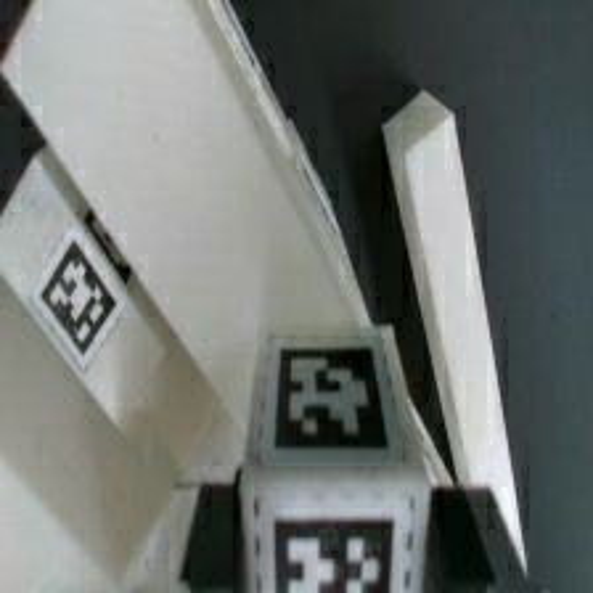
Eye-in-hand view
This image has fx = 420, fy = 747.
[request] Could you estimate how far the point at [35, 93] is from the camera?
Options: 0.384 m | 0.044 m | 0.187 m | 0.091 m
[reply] 0.091 m
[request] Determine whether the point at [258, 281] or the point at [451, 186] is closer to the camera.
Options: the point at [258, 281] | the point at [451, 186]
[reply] the point at [258, 281]
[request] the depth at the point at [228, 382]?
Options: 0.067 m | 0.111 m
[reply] 0.111 m
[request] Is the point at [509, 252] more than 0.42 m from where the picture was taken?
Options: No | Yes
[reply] No
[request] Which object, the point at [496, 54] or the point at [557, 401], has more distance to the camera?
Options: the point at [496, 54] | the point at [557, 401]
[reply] the point at [557, 401]
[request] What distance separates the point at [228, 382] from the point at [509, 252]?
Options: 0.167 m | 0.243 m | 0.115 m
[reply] 0.167 m
